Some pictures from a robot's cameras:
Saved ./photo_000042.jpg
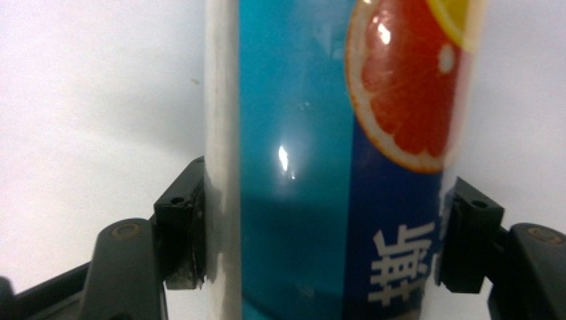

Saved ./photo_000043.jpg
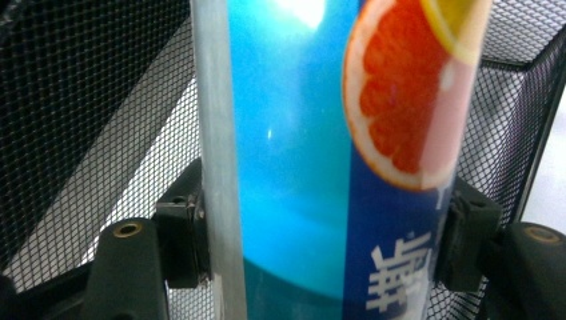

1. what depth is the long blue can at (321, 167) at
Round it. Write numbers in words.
Five centimetres.
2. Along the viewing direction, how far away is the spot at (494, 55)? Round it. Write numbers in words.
Eighteen centimetres.
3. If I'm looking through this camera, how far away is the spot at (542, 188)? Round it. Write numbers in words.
Sixteen centimetres.
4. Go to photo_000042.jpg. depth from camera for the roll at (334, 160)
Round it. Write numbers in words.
Five centimetres.
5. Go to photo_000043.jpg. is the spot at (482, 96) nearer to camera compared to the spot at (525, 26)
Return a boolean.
False
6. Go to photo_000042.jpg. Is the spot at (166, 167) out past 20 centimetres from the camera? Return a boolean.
False
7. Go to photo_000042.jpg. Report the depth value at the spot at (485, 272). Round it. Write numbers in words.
Seven centimetres.
